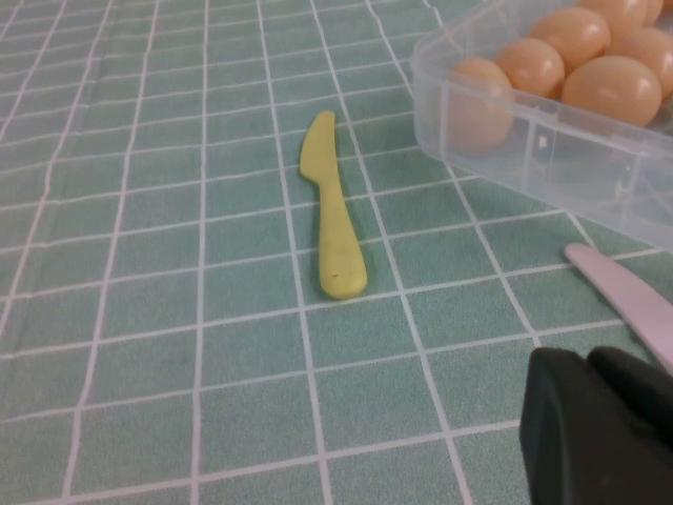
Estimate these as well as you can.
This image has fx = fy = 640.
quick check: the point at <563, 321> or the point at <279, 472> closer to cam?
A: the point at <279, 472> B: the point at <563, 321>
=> A: the point at <279, 472>
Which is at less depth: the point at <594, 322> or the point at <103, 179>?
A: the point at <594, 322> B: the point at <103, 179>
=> A: the point at <594, 322>
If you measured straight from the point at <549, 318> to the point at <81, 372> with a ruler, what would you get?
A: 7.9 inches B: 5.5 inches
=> A: 7.9 inches
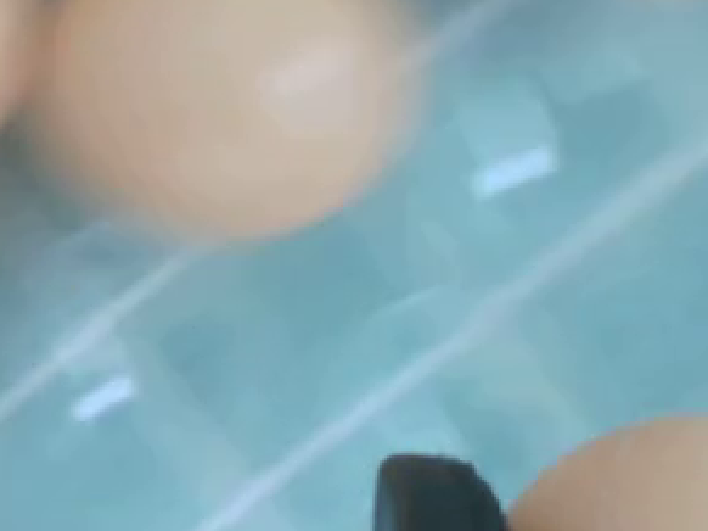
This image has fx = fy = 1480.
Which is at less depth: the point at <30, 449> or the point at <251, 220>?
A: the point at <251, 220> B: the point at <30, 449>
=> A: the point at <251, 220>
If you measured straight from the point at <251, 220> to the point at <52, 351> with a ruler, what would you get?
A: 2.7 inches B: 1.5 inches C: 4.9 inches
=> A: 2.7 inches
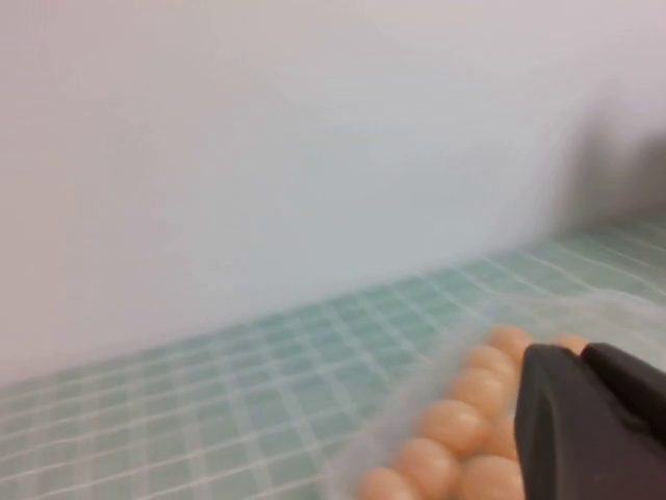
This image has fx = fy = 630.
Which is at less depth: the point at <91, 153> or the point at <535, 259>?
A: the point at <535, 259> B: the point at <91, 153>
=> B: the point at <91, 153>
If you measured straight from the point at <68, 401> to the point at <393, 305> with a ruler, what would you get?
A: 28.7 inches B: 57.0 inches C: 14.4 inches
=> C: 14.4 inches
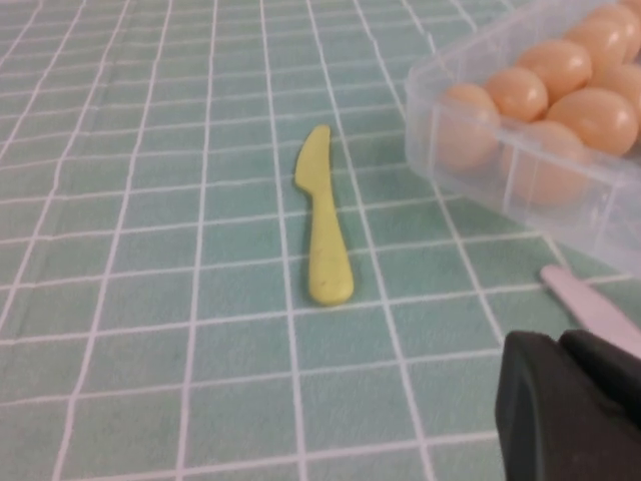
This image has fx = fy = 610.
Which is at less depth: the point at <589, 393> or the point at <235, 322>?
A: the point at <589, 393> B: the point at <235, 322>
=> A: the point at <589, 393>
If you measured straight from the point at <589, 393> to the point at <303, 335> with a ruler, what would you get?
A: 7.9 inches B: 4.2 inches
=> A: 7.9 inches
